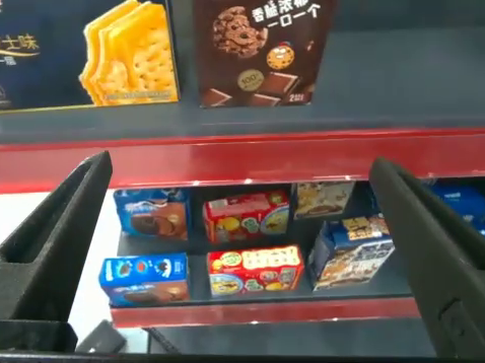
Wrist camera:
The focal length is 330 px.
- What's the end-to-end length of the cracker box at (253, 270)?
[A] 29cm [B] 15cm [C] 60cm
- B
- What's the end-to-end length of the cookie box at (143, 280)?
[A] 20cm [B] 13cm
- B
